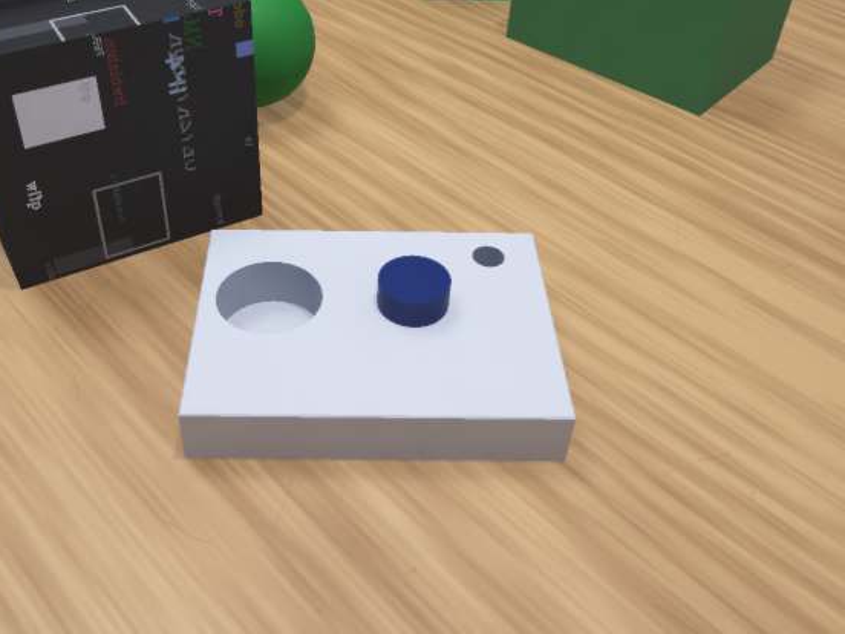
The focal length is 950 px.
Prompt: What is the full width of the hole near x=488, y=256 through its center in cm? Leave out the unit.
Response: 1

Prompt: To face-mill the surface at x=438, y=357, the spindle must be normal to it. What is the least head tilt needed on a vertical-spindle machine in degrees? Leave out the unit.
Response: 0

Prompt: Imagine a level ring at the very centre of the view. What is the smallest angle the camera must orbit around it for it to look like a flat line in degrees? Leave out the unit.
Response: 43

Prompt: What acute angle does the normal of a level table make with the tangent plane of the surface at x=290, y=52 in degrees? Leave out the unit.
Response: 11

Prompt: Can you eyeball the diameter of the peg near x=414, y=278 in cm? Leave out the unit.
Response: 2

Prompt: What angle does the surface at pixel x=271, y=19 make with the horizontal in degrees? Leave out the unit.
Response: 48

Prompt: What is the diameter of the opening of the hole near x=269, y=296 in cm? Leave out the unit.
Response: 3

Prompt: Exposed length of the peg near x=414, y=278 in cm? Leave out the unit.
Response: 1

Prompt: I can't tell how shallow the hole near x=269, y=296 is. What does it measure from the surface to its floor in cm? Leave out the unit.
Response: 2

